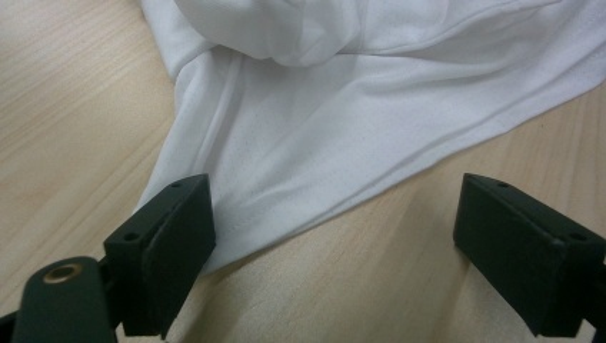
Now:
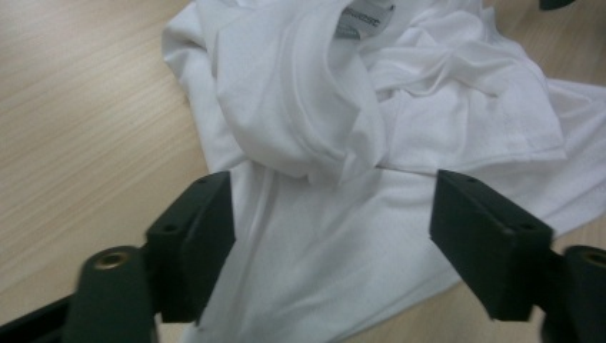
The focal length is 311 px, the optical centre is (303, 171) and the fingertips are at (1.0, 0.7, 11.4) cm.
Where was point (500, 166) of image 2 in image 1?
[487, 24]
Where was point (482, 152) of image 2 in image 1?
[465, 10]
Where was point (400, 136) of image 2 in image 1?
[375, 12]
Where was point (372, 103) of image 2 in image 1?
out of view
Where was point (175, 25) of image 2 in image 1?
out of view
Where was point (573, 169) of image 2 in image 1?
[571, 33]
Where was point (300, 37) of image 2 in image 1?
out of view
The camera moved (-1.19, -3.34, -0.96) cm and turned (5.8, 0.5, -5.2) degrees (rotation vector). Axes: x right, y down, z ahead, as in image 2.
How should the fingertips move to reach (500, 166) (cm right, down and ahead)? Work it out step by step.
Match in image 1: (487, 24)
Lens distortion: small
Corrected for the turn = (487, 24) rotated by (-5.8, -0.5, 5.2) degrees = (487, 78)
Parallax in y = 78 − 166 = -88 px
Pixels from centre = 78 − 171 = -93 px
Depth = (focal length × move down − pixels from centre × move ahead) / parallax = (311 × (-3.34) − (-93) × (-0.96)) / (-88) = (-1038.74 − 89.28) / (-88) = -1128.02 / (-88) = 12.8 cm
Right of the camera = (x − centre x) × depth / focal length = (500 − 303) × 12.8 / 311 = 8.1 cm
Down from the camera = (y − centre y) × depth / focal length = (166 − 171) × 12.8 / 311 = -0.2 cm
From the fingertips = (right, down, depth) − fingertips = (8.1, -0.2, 12.8) − (1.0, 0.7, 11.4) = (7.1, -0.9, 1.4) cm
Would the fingertips close on that exact spot? no
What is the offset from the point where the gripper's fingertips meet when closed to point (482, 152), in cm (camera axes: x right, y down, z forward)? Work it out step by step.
Match in image 1: (465, 10)
Lens distortion: small
Corrected for the turn = (465, 10) rotated by (-5.8, -0.5, 5.2) degrees = (467, 63)
Parallax in y = 63 − 152 = -89 px
Pixels from centre = 63 − 171 = -108 px
Depth = (focal length × move down − pixels from centre × move ahead) / parallax = (311 × (-3.34) − (-108) × (-0.96)) / (-89) = (-1038.74 − 103.68) / (-89) = -1142.42 / (-89) = 12.8 cm
Right of the camera = (x − centre x) × depth / focal length = (482 − 303) × 12.8 / 311 = 7.4 cm
Down from the camera = (y − centre y) × depth / focal length = (152 − 171) × 12.8 / 311 = -0.8 cm
From the fingertips = (right, down, depth) − fingertips = (7.4, -0.8, 12.8) − (1.0, 0.7, 11.4) = (6.4, -1.5, 1.4) cm
Would the fingertips close on that exact spot? no
